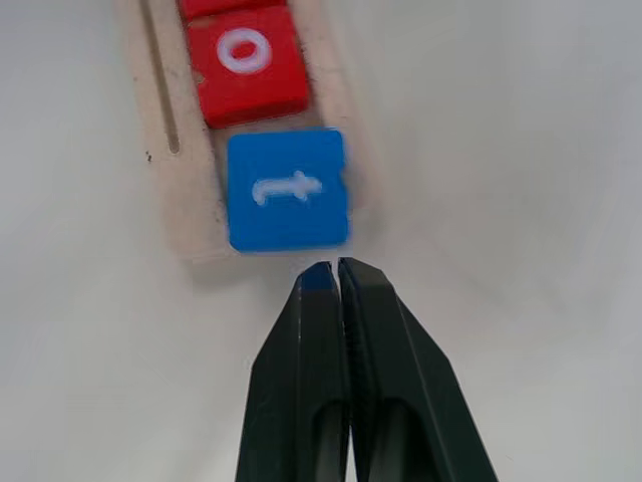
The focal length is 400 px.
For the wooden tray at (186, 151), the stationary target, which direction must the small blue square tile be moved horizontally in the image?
left
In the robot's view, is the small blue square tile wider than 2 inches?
no
